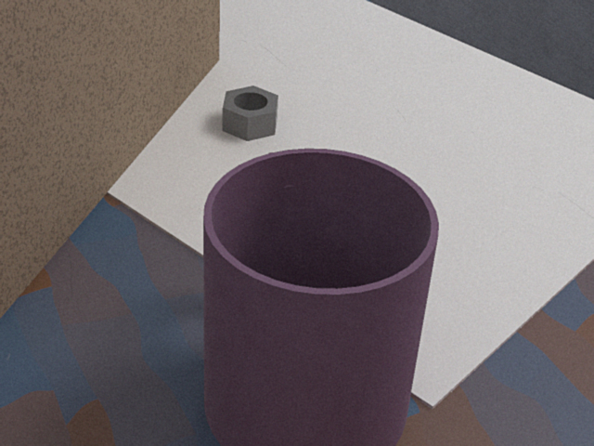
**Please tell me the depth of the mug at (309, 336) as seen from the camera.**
The camera is 38.2 centimeters from the mug at (309, 336).

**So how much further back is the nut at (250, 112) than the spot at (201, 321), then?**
Looks like 11.4 centimeters.

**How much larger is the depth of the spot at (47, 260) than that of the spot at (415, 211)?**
Around 10.9 centimeters, I think.

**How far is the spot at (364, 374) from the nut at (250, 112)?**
They're about 26.0 centimeters apart.

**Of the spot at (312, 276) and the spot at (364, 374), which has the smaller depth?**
The spot at (364, 374).

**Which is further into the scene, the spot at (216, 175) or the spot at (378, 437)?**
That would be the spot at (216, 175).

